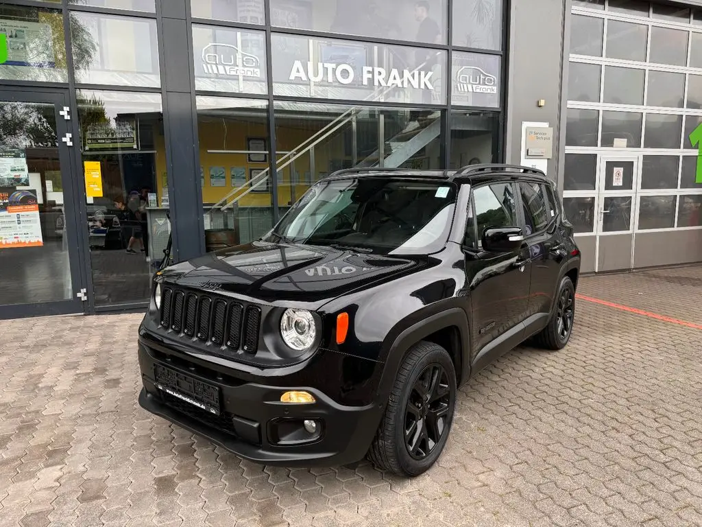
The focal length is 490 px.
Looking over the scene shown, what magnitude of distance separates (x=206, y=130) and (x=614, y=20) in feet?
25.9

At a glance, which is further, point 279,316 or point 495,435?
point 495,435

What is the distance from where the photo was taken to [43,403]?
3996mm

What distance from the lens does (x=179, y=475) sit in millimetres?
2982

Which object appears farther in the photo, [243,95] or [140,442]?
[243,95]

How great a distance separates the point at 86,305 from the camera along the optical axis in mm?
6672

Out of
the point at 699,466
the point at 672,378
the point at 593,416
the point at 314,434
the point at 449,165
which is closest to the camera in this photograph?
the point at 314,434

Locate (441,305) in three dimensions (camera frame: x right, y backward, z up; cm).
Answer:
(54, -294, -25)

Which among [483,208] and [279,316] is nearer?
[279,316]

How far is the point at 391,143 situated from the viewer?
8.37m

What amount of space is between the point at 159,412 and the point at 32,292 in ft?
15.8

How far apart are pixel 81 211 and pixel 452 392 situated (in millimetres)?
5578

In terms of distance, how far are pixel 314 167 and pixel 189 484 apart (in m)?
5.74

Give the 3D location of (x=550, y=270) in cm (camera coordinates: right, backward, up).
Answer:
(186, -461, -6)

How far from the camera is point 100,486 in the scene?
2891mm

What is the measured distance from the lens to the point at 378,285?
2.64 metres

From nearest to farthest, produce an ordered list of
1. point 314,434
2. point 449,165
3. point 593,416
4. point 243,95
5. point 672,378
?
point 314,434 < point 593,416 < point 672,378 < point 243,95 < point 449,165

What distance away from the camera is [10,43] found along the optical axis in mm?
6047

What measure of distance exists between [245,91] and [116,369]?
4.31 m

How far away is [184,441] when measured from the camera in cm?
337

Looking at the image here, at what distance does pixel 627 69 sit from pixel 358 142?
5741 mm

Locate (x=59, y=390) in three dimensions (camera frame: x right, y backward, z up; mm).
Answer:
(-2502, -4242, -1091)

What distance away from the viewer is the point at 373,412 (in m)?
2.51
